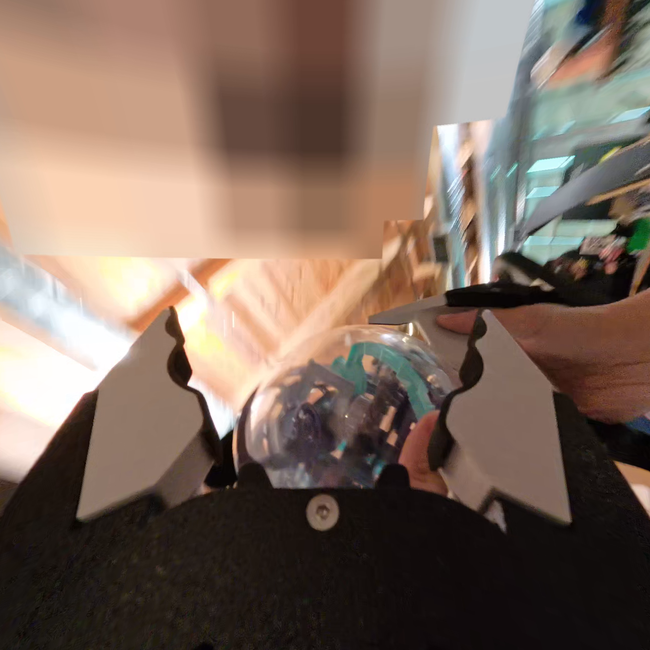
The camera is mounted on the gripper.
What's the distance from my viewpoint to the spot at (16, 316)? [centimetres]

115.6 cm

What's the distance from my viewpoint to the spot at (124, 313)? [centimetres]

209.9 cm

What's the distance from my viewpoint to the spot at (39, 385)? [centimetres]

142.3 cm

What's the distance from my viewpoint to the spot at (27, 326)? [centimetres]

119.7 cm

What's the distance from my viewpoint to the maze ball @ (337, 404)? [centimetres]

15.8 cm

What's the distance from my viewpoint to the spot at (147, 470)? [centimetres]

6.0 cm

